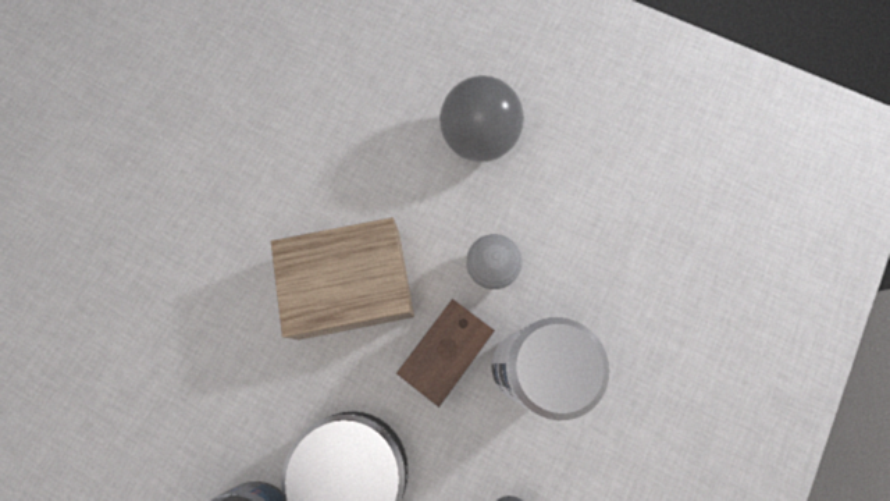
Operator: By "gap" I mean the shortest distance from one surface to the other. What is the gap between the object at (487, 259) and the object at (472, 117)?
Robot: 0.059 m.
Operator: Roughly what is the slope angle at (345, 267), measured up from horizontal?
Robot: 0 deg.
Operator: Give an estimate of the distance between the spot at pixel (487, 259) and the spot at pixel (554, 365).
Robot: 0.122 m.
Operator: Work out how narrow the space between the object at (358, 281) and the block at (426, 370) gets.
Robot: 0.018 m.
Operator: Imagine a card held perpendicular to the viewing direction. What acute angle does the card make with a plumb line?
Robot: 77 deg.
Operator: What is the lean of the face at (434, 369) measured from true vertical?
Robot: 90 deg.
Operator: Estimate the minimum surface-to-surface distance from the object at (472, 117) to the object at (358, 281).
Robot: 0.073 m.
